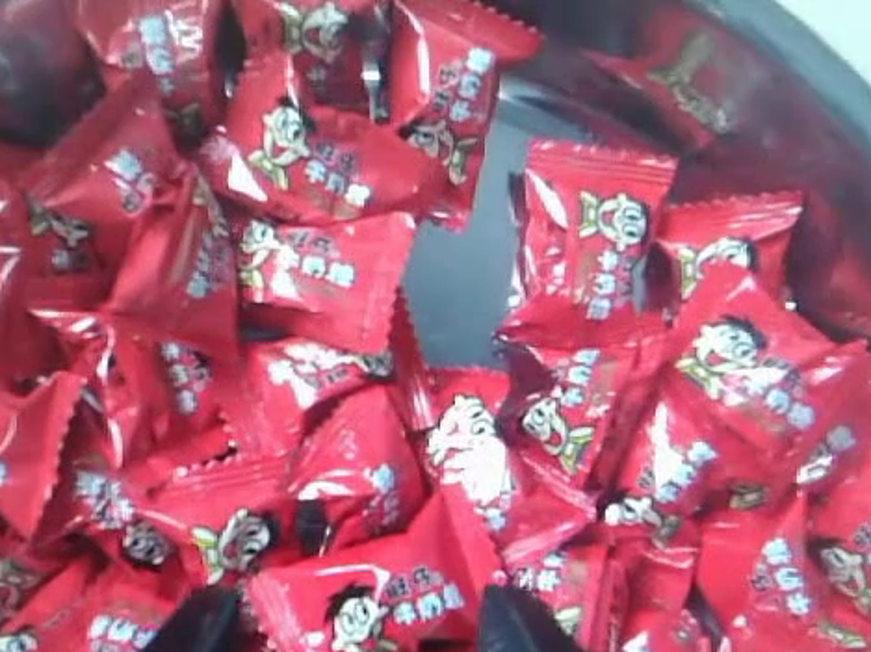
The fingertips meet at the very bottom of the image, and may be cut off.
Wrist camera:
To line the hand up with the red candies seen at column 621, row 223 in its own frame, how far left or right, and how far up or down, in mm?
50mm to the right / 43mm up.
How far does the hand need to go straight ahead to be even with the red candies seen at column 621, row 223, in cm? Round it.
About 7cm.
